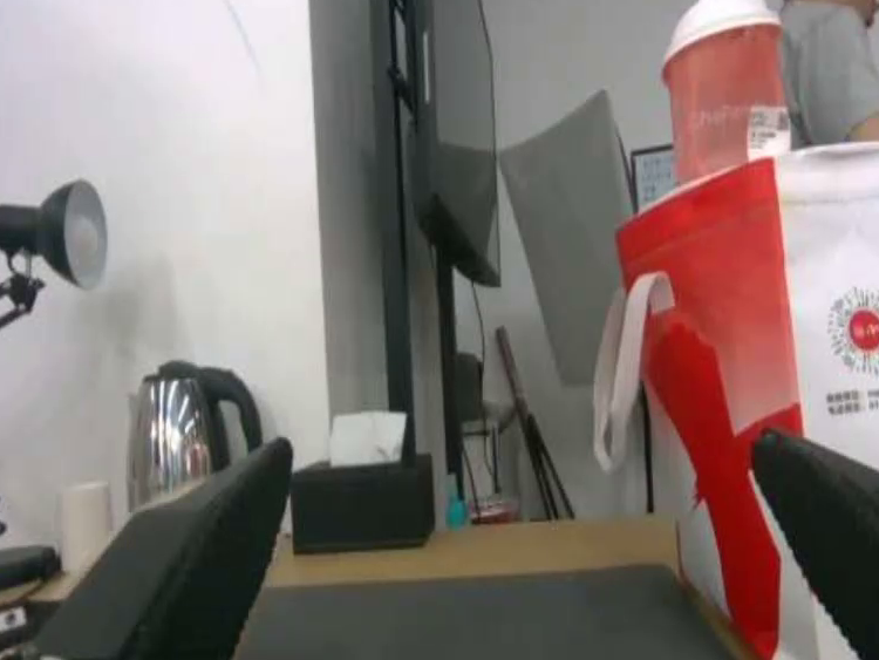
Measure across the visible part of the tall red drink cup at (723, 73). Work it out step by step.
Actual span ≈ 8.5 cm
Edges: (662, 79), (780, 69)
Span in pixels = √((780 - 662)² + (79 - 69)²) = 118 px
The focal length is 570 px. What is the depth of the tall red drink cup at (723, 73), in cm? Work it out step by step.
Depth = focal length · actual span / span in pixels = 570 · 8.5 / 118 = 41.1 cm
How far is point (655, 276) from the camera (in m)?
0.44
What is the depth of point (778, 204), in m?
0.39
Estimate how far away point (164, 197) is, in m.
1.00
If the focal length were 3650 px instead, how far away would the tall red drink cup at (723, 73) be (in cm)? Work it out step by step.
Depth = focal length · actual span / span in pixels = 3650 · 8.5 / 118 = 262.9 cm
